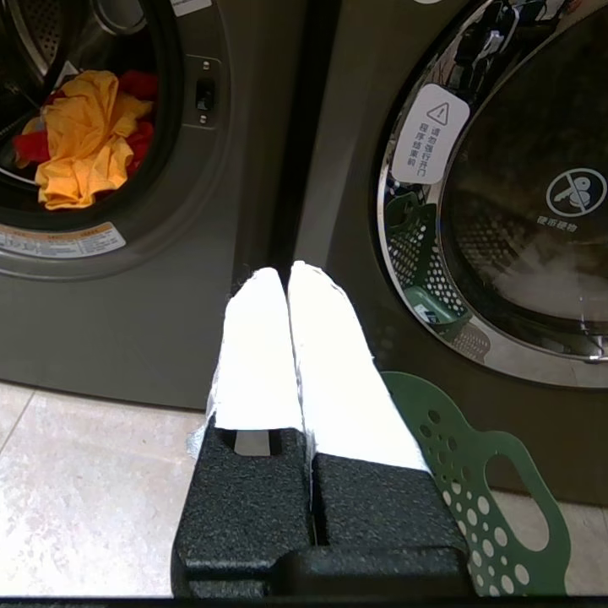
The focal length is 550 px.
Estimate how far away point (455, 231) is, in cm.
59.9
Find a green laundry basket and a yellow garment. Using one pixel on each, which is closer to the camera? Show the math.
Green laundry basket: pixel (513, 571), depth ≈ 56.8 cm
Yellow garment: pixel (89, 116), depth ≈ 78.5 cm
Compare the depths: 56.8 < 78.5
Answer: green laundry basket
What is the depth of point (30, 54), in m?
1.120
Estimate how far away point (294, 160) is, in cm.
64.8
